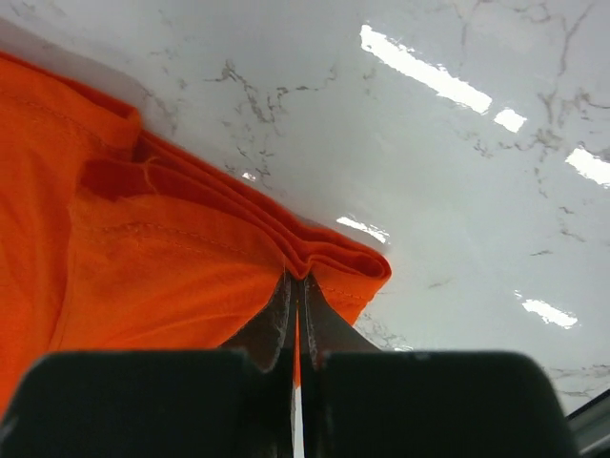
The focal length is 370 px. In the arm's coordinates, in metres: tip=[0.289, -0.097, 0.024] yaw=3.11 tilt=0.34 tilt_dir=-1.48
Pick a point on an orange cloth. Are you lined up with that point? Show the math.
Orange cloth: at (136, 247)
Where the gripper would land: (300, 257)
Gap right in the image ≈ -0.063 m
Gap up in the image ≈ 0.014 m
Image right, in the arm's axes = (cos(yaw), sin(yaw)) = (cos(3.11), sin(3.11)) = (-1.000, 0.032)
Image up, in the arm's axes = (-sin(yaw), cos(yaw)) = (-0.032, -1.000)
Move = gap right × image right + gap up × image up = -0.063 × (-1.000, 0.032) + 0.014 × (-0.032, -1.000) = (0.063, -0.016) m
Target = tip + move = (0.289, -0.097) + (0.063, -0.016) = (0.352, -0.113) m
Distance to move = √(0.063² + (-0.016)²) = 0.065 m
Lined up (within 0.02 m)? 0.065 ≥ 0.02, so no
